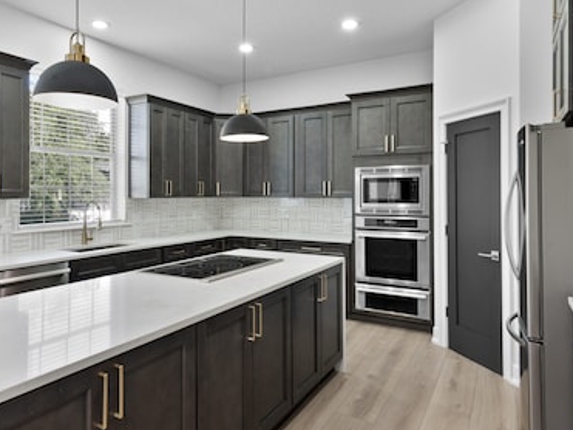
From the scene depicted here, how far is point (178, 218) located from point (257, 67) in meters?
2.26

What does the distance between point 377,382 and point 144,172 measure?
10.4 ft

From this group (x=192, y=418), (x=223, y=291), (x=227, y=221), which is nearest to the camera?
(x=192, y=418)

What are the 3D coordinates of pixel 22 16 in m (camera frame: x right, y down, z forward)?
(-2.40, -1.80, 3.58)

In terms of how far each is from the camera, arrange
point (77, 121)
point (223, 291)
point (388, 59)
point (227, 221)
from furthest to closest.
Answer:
point (227, 221) → point (388, 59) → point (77, 121) → point (223, 291)

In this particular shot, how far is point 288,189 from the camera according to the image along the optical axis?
5.69 m

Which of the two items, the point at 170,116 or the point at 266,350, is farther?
the point at 170,116

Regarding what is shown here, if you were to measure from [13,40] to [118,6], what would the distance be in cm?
98

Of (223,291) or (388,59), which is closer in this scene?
(223,291)

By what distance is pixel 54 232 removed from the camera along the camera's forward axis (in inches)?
154

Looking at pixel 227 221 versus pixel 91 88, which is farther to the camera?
pixel 227 221

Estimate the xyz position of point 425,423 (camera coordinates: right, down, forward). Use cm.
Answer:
(85, 130, 285)

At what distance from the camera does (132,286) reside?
2255 mm

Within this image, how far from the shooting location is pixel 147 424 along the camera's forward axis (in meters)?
1.54

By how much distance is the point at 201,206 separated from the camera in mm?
6146

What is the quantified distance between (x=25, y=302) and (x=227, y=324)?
95cm

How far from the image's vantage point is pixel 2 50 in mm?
3437

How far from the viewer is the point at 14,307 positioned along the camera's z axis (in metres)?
1.81

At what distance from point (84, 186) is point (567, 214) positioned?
413cm

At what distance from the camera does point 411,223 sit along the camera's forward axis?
15.4 ft

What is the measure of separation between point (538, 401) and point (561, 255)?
0.78 meters

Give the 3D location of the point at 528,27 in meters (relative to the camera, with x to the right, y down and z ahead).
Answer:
(1.77, -1.40, 3.35)

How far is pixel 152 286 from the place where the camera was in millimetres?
2264
